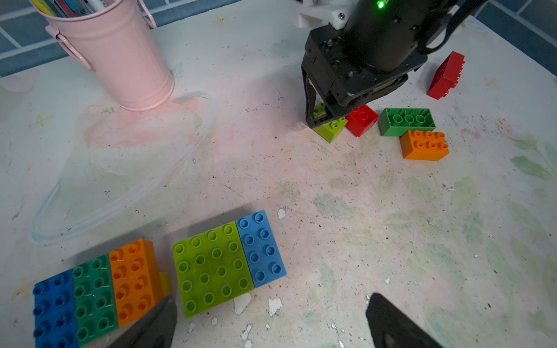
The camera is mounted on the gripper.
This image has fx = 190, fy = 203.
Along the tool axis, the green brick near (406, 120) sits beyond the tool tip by 21.4 centimeters.
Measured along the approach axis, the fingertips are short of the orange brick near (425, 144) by 19.2 centimeters.
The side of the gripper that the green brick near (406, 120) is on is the right.
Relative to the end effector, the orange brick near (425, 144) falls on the right.
